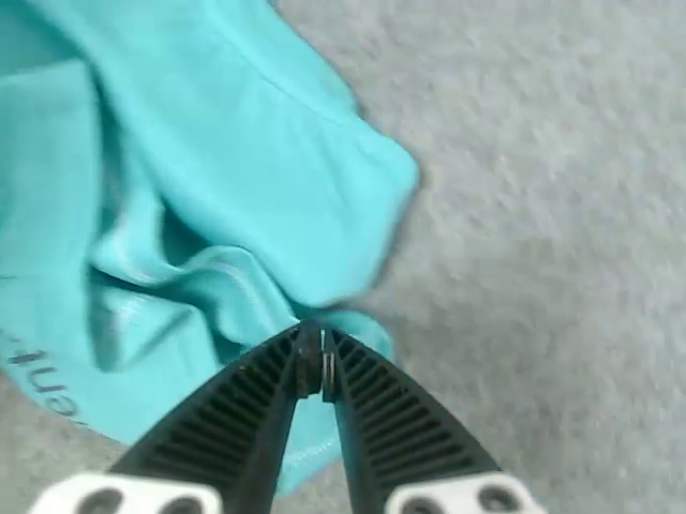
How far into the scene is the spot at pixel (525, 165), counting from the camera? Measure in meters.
0.244 meters
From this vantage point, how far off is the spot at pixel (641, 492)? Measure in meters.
0.272 meters
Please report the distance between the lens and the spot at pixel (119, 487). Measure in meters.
0.071 meters
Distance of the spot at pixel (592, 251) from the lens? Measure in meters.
0.254 meters
